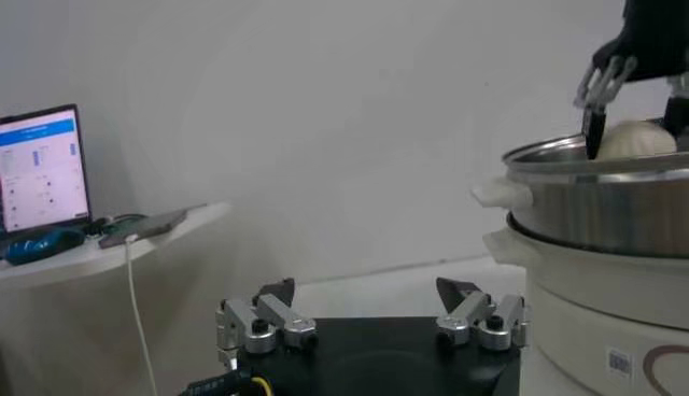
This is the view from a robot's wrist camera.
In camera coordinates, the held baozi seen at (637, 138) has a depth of 360 mm.
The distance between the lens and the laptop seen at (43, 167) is 693 mm.
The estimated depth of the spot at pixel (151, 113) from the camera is 749 mm.
